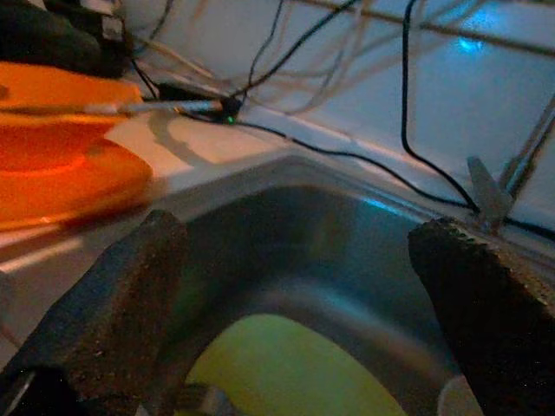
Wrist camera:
Estimate the camera's range to pixel (430, 58).
Depth: 428 mm.

How far does the camera sit from pixel (334, 391)?
About 350 mm.

How far off is pixel (499, 390) from whoever took this picture?
Roughly 68 mm.

Which is farther out, pixel (321, 118) or pixel (5, 140)?
Pixel (321, 118) sits farther back.

Find the distance between pixel (154, 42) and the camera.
It's 650 mm away.

I want to know how far pixel (498, 115) is from the camera.
That's 413 mm.

